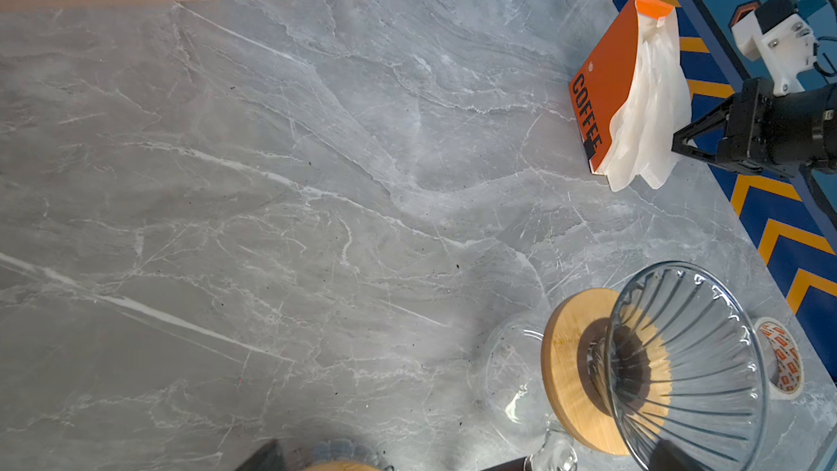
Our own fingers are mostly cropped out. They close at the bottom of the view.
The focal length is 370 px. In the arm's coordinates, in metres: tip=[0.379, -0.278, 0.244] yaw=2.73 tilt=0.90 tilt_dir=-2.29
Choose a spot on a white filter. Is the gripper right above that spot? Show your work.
White filter: pixel (651, 115)
Spot straight below the gripper: (358, 427)
Offset right in the picture ≈ 0.270 m
Offset up in the picture ≈ 0.289 m
Picture right, in the arm's axes = (cos(yaw), sin(yaw)) = (cos(2.73), sin(2.73)) = (-0.916, 0.400)
Picture up, in the arm's axes = (-sin(yaw), cos(yaw)) = (-0.400, -0.916)
Move = offset right × picture right + offset up × picture up = 0.270 × (-0.916, 0.400) + 0.289 × (-0.400, -0.916) = (-0.363, -0.157) m
Target = tip + move = (0.379, -0.278) + (-0.363, -0.157) = (0.016, -0.435) m
Length of the move = √((-0.363)² + (-0.157)²) = 0.395 m
Lined up (within 0.02 m)? 0.395 ≥ 0.02, so no
